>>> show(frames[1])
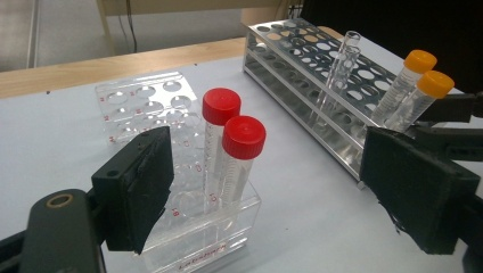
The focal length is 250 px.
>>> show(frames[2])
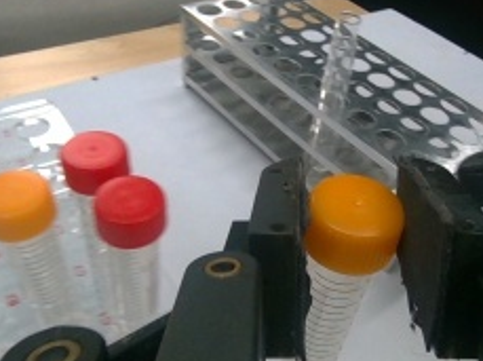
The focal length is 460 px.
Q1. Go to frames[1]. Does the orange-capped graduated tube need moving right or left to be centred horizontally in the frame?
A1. Left.

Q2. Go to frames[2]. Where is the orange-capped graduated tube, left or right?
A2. Right.

